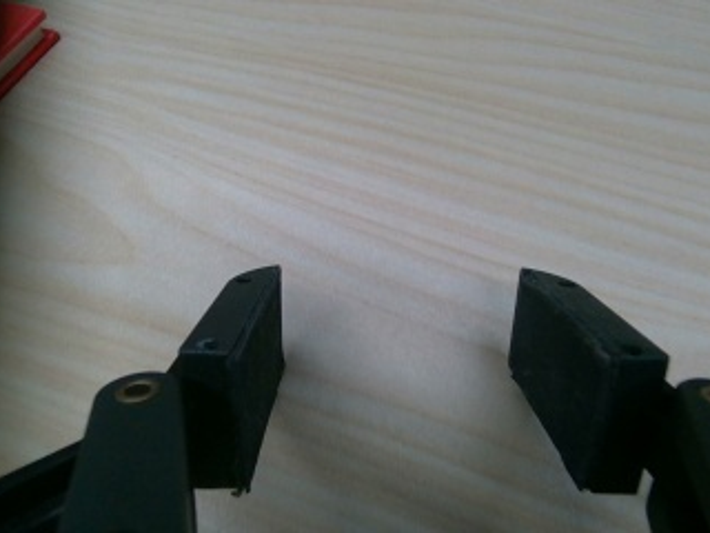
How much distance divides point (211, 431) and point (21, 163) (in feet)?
0.38

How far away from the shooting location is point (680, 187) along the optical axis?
13.4 centimetres

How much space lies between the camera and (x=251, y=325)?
0.240 ft

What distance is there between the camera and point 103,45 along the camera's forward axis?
16.3cm

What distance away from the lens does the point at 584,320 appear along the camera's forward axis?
0.07 m

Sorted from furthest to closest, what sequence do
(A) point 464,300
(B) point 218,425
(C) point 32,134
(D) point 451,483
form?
(C) point 32,134
(A) point 464,300
(D) point 451,483
(B) point 218,425

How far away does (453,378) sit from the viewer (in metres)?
0.11

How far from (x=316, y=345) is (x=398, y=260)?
0.098 feet

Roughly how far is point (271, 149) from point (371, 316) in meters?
0.06

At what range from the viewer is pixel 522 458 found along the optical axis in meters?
0.10

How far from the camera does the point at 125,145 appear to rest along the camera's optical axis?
5.51 inches

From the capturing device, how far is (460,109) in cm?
14.9

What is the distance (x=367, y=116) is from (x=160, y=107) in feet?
0.21

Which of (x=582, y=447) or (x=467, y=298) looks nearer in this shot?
(x=582, y=447)

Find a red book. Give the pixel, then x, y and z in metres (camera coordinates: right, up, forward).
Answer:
(18, 52), at (-0.107, 0.068, 0.151)

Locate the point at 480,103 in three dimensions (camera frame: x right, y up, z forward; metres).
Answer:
(0.039, 0.051, 0.150)

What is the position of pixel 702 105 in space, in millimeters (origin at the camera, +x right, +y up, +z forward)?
(108, 50, 151)

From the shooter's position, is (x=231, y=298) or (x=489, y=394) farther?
(x=489, y=394)
